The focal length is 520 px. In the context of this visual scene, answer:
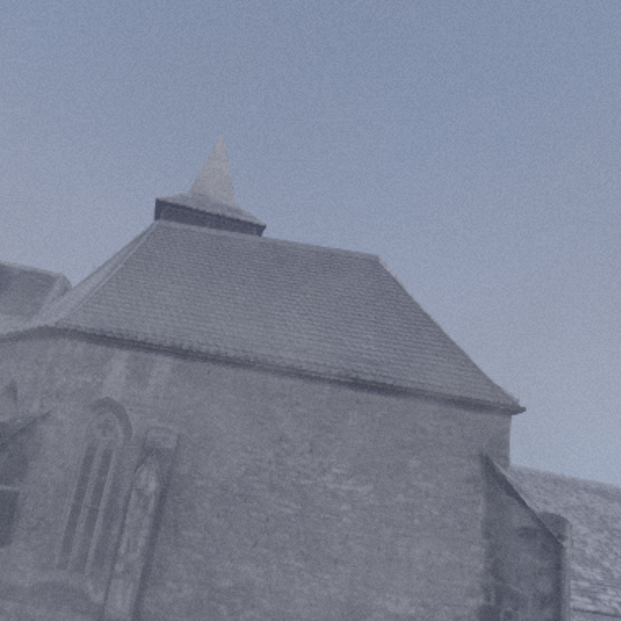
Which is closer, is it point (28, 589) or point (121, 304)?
point (28, 589)

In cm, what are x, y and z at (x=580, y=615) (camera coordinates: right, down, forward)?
(1107, 1279, 2274)

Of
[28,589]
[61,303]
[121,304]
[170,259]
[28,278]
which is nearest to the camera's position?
[28,589]

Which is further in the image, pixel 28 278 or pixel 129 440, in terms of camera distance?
pixel 28 278

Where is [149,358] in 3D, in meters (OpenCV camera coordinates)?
(-3.55, 1.08, 11.01)

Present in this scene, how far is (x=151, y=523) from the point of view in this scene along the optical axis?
885 centimetres

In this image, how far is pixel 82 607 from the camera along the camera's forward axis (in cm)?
912

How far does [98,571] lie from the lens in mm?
9537

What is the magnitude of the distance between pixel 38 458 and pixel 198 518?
11.6 ft

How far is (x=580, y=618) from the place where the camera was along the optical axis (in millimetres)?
22694

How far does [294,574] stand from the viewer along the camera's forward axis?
9965 mm

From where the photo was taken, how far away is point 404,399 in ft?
37.5

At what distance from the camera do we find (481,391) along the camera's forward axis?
38.5 ft

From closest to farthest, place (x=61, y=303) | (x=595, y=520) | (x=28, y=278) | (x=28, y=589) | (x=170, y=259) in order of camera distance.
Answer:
1. (x=28, y=589)
2. (x=61, y=303)
3. (x=170, y=259)
4. (x=28, y=278)
5. (x=595, y=520)

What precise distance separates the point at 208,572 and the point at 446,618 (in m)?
4.65

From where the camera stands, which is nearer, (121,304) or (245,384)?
(245,384)

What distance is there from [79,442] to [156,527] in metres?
2.59

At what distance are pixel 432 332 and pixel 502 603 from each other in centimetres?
600

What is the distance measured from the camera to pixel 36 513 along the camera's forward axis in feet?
31.7

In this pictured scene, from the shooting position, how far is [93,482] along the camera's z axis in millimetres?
10249

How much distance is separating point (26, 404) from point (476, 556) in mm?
9769

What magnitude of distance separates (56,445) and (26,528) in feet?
5.59

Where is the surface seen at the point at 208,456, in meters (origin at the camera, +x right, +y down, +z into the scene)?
(-2.16, 3.06, 10.49)
